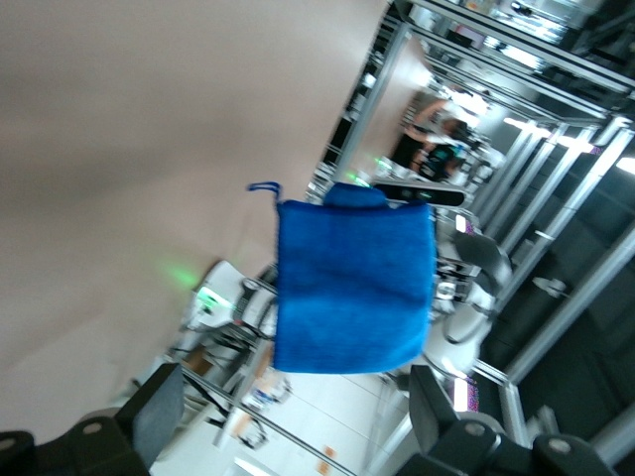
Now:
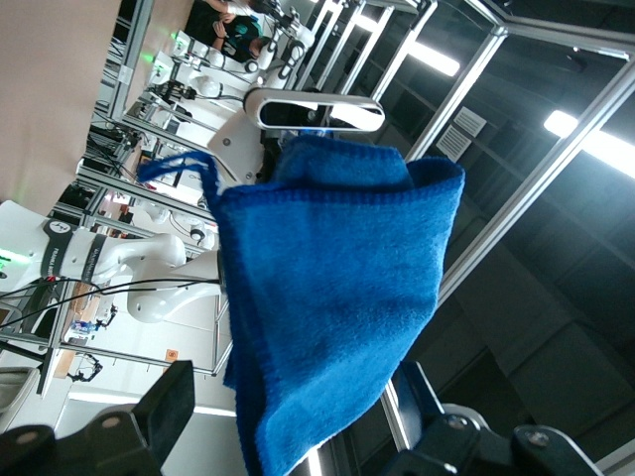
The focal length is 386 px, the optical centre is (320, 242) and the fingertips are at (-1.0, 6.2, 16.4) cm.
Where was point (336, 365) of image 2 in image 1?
[321, 299]
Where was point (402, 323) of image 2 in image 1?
[384, 301]
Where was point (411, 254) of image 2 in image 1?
[391, 254]
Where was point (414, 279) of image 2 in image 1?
[400, 277]
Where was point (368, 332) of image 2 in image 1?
[352, 292]
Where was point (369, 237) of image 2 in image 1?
[362, 238]
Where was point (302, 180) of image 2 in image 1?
[330, 204]
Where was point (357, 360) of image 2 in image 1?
[343, 309]
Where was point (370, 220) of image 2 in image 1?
[360, 226]
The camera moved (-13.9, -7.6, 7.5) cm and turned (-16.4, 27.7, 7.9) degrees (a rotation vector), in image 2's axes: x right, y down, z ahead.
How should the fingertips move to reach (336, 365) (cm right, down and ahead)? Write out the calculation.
Match in image 1: (321, 299)
Lens distortion: small
Corrected for the turn = (321, 299) rotated by (16.4, -27.7, -7.9) degrees = (119, 200)
Parallax in x = 119 - 336 = -217 px
Pixels from centre = 119 - 320 = -201 px
Depth = (focal length * move right - pixels from centre * move ahead) / parallax = (386 * (-13.9) - (-201) * 7.5) / (-217) = (-5365.4 - (-1507.5)) / (-217) = -3857.9 / (-217) = 17.8 cm
Right of the camera = (x - centre x) * depth / focal length = (336 - 320) * 17.8 / 386 = 0.7 cm
Down from the camera = (y - centre y) * depth / focal length = (365 - 242) * 17.8 / 386 = 5.7 cm
From the fingertips = (right, down, depth) - fingertips = (0.7, 5.7, 17.8) - (-1.0, 6.2, 16.4) = (1.7, -0.5, 1.4) cm
If I closed now, would that point be between the fingertips? maybe
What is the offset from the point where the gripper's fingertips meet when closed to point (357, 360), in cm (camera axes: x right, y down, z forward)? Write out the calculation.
Match in image 1: (343, 309)
Lens distortion: small
Corrected for the turn = (343, 309) rotated by (16.4, -27.7, -7.9) degrees = (148, 207)
Parallax in x = 148 - 357 = -209 px
Pixels from centre = 148 - 320 = -172 px
Depth = (focal length * move right - pixels from centre * move ahead) / parallax = (386 * (-13.9) - (-172) * 7.5) / (-209) = (-5365.4 - (-1290)) / (-209) = -4075.4 / (-209) = 19.5 cm
Right of the camera = (x - centre x) * depth / focal length = (357 - 320) * 19.5 / 386 = 1.9 cm
Down from the camera = (y - centre y) * depth / focal length = (360 - 242) * 19.5 / 386 = 6.0 cm
From the fingertips = (right, down, depth) - fingertips = (1.9, 6.0, 19.5) - (-1.0, 6.2, 16.4) = (2.9, -0.2, 3.1) cm
If I closed now, would that point be between the fingertips? no
